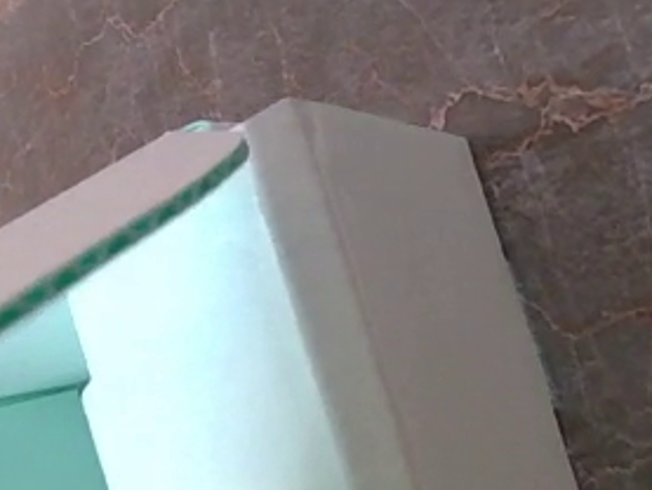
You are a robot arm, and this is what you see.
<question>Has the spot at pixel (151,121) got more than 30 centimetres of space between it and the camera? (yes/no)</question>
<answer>no</answer>
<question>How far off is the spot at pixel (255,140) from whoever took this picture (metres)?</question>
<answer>0.10 metres</answer>
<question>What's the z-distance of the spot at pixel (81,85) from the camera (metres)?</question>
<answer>0.22 metres</answer>
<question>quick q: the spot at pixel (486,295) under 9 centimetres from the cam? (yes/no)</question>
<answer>no</answer>
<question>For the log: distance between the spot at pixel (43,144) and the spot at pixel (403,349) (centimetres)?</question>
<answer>17 centimetres</answer>
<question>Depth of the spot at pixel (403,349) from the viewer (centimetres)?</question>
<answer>10 centimetres</answer>
